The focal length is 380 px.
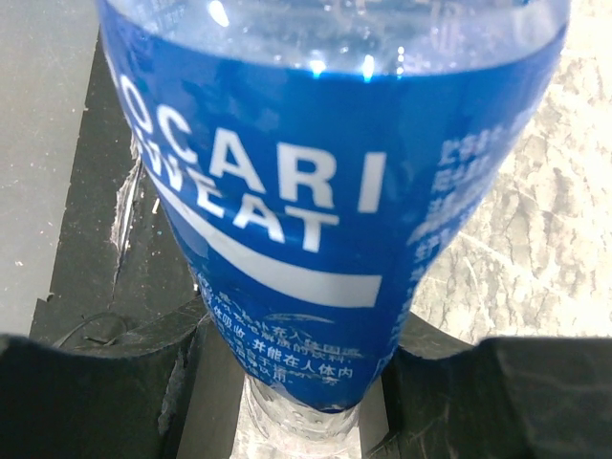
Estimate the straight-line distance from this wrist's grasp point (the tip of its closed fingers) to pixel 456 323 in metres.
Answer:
0.138

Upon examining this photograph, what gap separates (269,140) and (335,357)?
40 mm

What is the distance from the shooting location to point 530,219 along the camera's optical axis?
0.233 m

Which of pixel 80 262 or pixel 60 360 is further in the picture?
pixel 80 262

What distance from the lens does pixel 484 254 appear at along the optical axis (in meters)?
0.237

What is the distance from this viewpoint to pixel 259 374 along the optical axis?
0.251ft

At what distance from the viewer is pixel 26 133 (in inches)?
11.18

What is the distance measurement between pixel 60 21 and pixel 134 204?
0.152 metres

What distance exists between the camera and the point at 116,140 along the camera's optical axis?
0.891 ft

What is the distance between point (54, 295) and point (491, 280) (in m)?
0.310

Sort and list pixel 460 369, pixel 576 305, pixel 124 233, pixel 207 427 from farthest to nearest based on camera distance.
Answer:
1. pixel 124 233
2. pixel 576 305
3. pixel 207 427
4. pixel 460 369

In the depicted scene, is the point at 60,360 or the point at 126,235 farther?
the point at 126,235

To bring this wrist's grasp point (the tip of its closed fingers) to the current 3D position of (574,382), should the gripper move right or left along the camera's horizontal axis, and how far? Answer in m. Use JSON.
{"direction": "right", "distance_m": 0.027}

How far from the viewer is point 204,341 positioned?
78mm

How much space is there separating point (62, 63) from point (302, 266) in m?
0.322

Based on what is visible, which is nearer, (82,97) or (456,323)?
(456,323)

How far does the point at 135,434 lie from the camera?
0.153 feet

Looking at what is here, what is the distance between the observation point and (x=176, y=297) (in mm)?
266

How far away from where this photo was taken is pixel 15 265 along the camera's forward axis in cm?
28.4

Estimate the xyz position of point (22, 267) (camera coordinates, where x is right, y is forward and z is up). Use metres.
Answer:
(-0.221, 0.283, -0.030)

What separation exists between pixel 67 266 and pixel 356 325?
0.946 ft

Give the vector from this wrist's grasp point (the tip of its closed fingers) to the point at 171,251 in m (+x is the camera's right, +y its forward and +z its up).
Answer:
(-0.095, 0.117, 0.001)

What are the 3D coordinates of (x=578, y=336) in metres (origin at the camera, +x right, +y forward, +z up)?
(0.162, 0.228, -0.066)

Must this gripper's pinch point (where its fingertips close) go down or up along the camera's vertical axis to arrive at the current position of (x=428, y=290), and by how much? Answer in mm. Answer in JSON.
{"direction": "down", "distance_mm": 22}

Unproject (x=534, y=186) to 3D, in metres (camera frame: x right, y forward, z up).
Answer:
(0.138, 0.233, 0.025)

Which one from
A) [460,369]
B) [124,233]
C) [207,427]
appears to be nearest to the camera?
[460,369]
